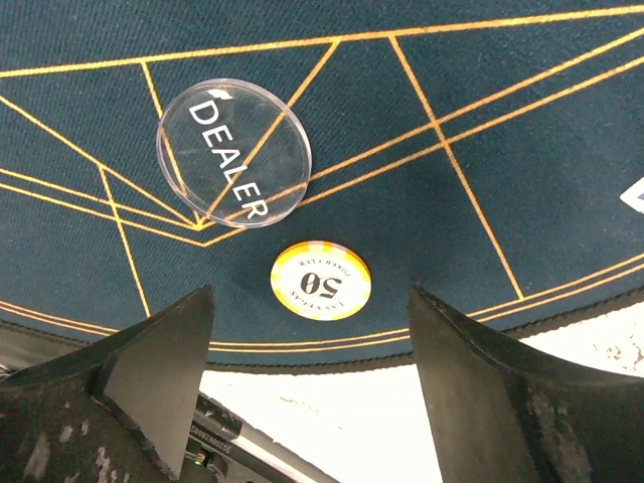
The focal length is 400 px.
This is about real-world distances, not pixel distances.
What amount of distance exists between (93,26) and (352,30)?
74 millimetres

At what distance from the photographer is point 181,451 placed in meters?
0.116

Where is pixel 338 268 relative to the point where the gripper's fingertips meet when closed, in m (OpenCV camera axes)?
(0.011, -0.010, 0.003)

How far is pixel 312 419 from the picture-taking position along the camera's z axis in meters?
0.236

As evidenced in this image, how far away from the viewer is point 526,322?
0.161 meters

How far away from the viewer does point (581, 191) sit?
0.124 meters

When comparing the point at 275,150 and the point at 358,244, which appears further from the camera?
the point at 358,244

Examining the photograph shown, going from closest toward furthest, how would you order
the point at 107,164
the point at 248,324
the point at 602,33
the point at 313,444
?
the point at 602,33 → the point at 107,164 → the point at 248,324 → the point at 313,444

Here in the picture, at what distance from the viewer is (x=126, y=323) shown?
19.3cm

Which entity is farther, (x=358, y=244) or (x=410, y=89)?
(x=358, y=244)

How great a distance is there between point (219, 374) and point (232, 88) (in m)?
0.159

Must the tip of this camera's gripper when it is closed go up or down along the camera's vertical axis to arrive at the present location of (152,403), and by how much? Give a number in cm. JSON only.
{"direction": "down", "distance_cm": 2.0}

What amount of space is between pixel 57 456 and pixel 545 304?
159 mm

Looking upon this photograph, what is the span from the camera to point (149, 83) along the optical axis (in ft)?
0.392

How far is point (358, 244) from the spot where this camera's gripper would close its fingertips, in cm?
2.7

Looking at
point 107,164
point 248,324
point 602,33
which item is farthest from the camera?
point 248,324

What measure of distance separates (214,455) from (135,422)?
20.4 cm

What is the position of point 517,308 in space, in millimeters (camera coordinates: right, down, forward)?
(77, 26, 157)

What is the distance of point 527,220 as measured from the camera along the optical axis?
0.133 m

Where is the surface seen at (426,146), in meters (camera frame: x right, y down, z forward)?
(0.031, -0.030, 0.121)

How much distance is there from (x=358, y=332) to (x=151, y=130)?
11.6cm

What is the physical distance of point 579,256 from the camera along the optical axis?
0.455 ft

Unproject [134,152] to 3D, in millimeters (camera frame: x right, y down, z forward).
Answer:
(-66, -32, 135)

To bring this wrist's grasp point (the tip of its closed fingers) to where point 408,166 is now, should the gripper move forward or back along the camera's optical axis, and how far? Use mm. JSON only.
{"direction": "back", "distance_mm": 23}

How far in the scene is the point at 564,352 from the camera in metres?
0.176

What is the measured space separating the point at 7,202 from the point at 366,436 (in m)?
0.220

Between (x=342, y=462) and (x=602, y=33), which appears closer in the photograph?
(x=602, y=33)
